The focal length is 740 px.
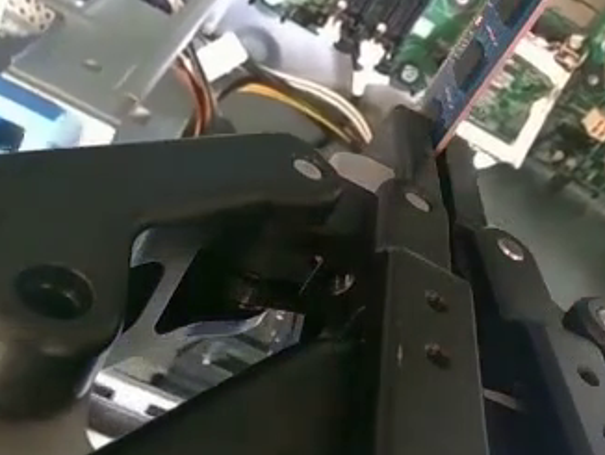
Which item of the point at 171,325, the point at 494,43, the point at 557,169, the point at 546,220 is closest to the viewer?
the point at 171,325

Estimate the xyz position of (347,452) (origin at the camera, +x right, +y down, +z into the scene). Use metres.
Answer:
(0.005, 0.022, 0.073)

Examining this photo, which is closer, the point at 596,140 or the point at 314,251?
the point at 314,251

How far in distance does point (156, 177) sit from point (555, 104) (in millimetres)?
287

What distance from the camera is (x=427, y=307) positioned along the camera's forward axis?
0.289ft

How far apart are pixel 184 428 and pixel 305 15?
28.4 centimetres

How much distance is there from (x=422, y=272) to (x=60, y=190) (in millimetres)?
44

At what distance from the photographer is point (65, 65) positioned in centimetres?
22.1

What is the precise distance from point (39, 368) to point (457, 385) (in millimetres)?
40

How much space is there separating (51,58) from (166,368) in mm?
111

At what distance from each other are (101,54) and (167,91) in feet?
0.302

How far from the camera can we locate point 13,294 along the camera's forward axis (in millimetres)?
71

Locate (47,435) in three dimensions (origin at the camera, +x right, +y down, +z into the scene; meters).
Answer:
(-0.023, 0.019, 0.071)

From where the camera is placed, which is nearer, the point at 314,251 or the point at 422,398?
the point at 422,398

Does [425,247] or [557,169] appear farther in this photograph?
[557,169]

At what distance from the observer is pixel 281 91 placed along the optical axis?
356 mm

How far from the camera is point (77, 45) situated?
9.13 inches

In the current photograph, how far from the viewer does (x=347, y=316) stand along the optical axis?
10.1cm

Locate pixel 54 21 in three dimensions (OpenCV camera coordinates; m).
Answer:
(-0.077, -0.065, 0.236)

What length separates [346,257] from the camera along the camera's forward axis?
0.109 metres

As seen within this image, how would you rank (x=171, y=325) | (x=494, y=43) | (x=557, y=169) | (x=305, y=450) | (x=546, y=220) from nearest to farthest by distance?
1. (x=305, y=450)
2. (x=171, y=325)
3. (x=494, y=43)
4. (x=546, y=220)
5. (x=557, y=169)

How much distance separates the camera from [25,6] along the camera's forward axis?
0.231 metres

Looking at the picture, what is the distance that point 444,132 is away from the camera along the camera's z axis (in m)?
0.147
